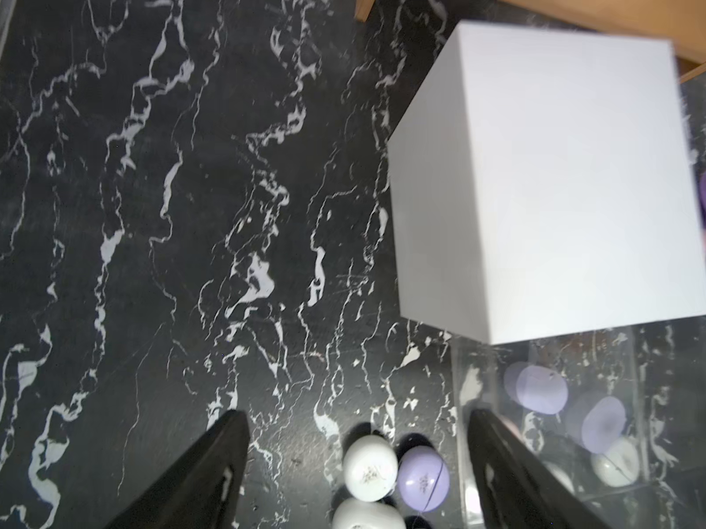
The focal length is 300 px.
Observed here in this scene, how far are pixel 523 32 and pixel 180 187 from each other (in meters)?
0.285

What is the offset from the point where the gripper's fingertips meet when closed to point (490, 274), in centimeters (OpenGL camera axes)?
(7.0, 4.4, -5.9)

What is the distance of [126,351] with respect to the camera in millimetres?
257

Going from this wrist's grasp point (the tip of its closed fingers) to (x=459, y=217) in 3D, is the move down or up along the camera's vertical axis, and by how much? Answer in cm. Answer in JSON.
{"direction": "up", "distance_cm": 7.6}

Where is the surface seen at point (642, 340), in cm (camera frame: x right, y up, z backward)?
(34.2, -8.4, -34.0)

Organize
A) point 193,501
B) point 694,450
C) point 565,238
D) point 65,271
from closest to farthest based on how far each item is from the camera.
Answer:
point 193,501 < point 565,238 < point 65,271 < point 694,450

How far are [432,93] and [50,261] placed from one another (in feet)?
1.081

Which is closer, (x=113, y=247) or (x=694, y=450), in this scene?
(x=113, y=247)

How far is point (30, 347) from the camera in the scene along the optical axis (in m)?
0.247

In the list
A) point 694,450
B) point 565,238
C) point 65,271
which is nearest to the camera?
point 565,238

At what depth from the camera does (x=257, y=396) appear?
10.68 inches

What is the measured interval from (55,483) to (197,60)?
358mm

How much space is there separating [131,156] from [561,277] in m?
0.346

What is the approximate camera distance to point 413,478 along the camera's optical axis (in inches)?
10.61

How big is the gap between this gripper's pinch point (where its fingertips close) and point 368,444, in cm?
20.1

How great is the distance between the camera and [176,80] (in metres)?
0.278

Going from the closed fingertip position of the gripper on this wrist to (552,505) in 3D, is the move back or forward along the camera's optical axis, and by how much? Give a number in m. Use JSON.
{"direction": "back", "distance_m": 0.033}

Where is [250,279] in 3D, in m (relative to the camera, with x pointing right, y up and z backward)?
(-0.094, -0.013, -0.277)

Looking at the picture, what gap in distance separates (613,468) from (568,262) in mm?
283

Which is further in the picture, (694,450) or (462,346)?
(694,450)

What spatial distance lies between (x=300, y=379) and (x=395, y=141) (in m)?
0.230

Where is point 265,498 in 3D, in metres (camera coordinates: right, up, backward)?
(-0.077, -0.194, -0.267)

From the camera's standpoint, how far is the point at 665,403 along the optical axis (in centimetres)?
34.0

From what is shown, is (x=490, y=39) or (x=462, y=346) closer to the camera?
(x=490, y=39)

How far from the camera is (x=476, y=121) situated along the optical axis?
0.162m

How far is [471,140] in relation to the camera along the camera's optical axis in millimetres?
161

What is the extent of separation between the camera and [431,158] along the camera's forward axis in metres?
0.209
